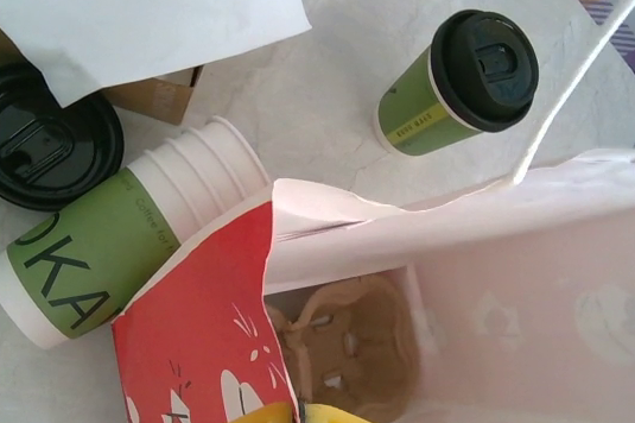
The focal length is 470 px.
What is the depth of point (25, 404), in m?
0.289
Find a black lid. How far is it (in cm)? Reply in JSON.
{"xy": [483, 63], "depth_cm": 31.7}
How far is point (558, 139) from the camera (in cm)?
51.6
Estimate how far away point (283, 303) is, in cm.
33.8
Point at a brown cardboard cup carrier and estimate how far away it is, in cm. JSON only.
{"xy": [350, 351], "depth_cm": 35.0}
